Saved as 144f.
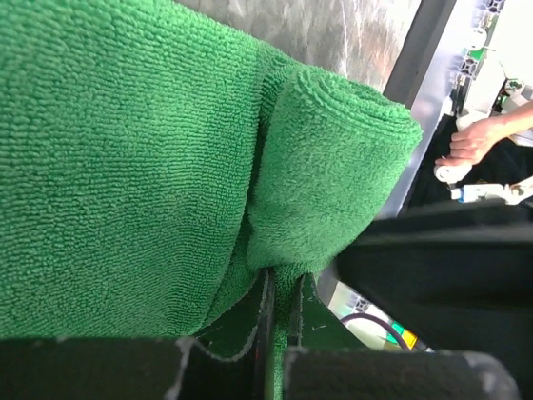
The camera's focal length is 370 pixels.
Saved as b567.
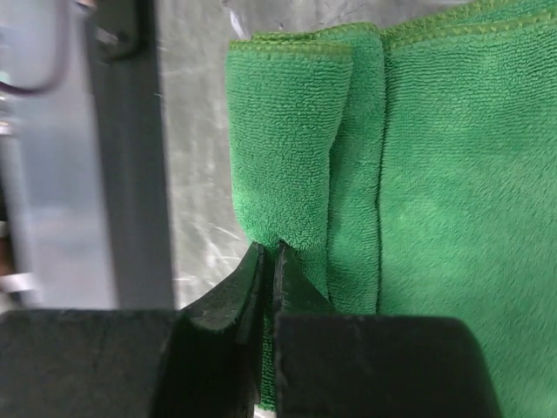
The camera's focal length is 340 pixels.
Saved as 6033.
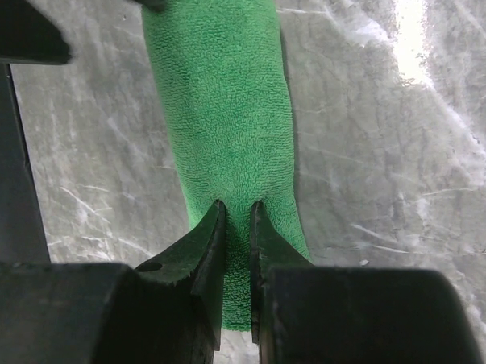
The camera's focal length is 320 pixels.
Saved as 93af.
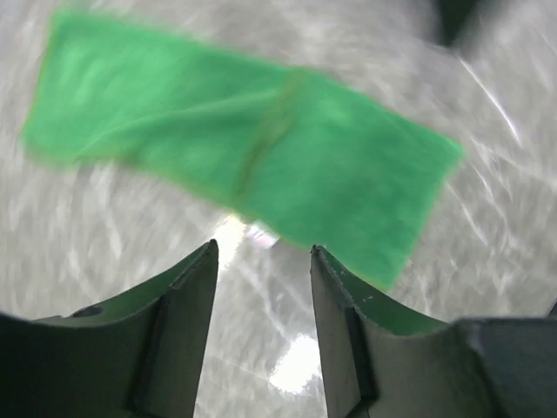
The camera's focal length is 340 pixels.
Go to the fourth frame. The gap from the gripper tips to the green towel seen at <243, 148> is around 18.5 centimeters.
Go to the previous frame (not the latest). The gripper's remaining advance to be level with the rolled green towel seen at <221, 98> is 2.2 centimeters.
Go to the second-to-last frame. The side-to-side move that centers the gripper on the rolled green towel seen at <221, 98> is 0.7 centimeters to the left.
